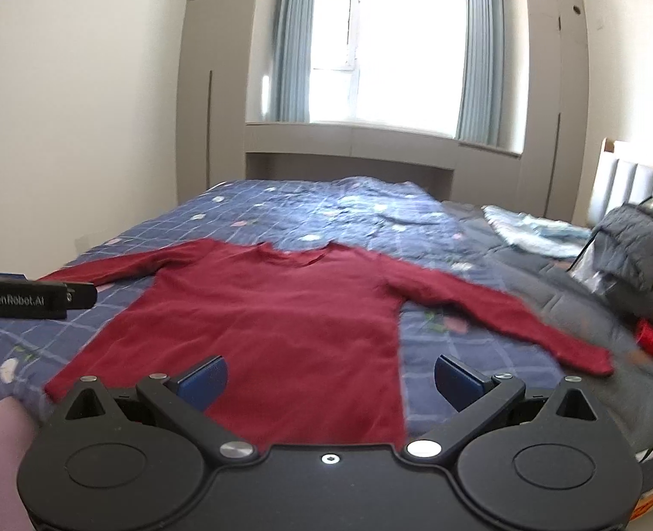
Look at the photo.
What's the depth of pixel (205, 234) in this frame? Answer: 2.5 feet
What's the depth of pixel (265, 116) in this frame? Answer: 7.5 feet
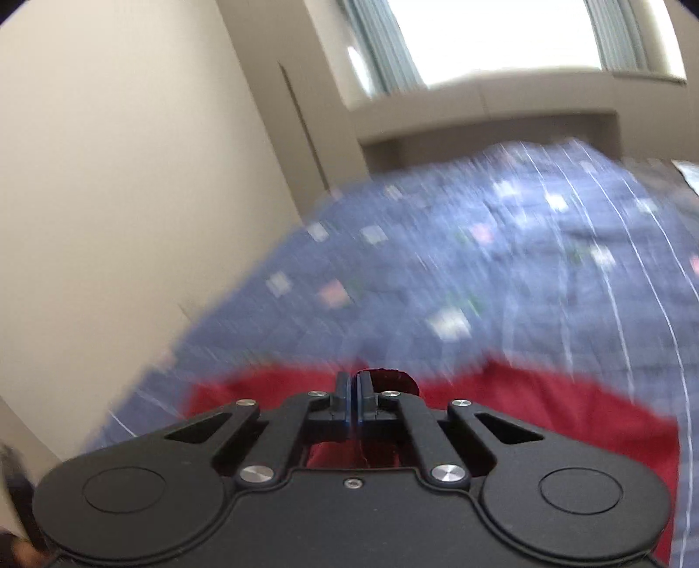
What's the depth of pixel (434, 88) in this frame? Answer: 4.3 feet
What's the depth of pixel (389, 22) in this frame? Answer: 4.7 feet
